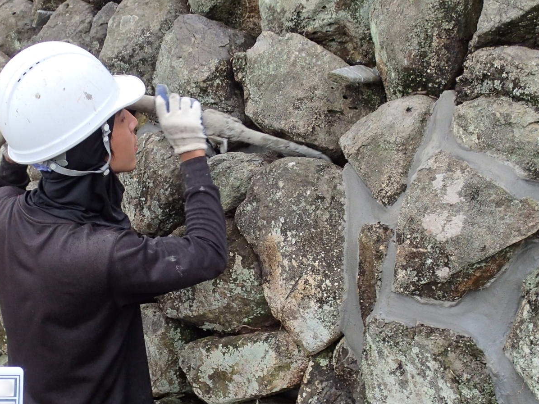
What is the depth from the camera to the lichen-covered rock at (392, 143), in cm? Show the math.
Edges: (423, 94), (385, 205)
Actual span across the line of sight ≈ 26.8 cm
Apparent span = √((423 − 385)² + (205 − 94)²) = 117 px
Focal length ≈ 750 px
Depth = focal length × actual span / apparent span = 750 × 26.8 / 117 = 171.8 cm
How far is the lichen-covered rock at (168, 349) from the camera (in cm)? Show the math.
Edges: (154, 303), (166, 395)
Actual span across the line of sight ≈ 27.8 cm
Apparent span = √((166 − 154)² + (395 − 303)²) = 93 px
Depth = focal length × actual span / apparent span = 750 × 27.8 / 93 = 224.2 cm
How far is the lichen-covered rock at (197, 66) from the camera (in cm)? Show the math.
Edges: (152, 78), (244, 113)
Actual span across the line of sight ≈ 28.9 cm
Apparent span = √((244 − 152)² + (113 − 78)²) = 98 px
Depth = focal length × actual span / apparent span = 750 × 28.9 / 98 = 221.2 cm
